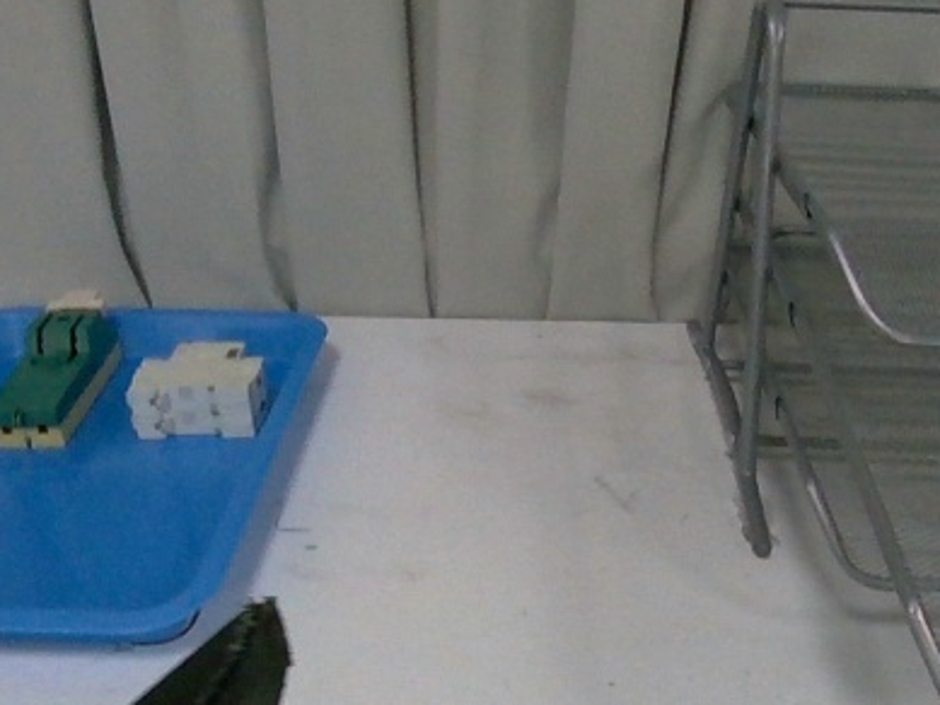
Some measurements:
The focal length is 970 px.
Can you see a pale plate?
no

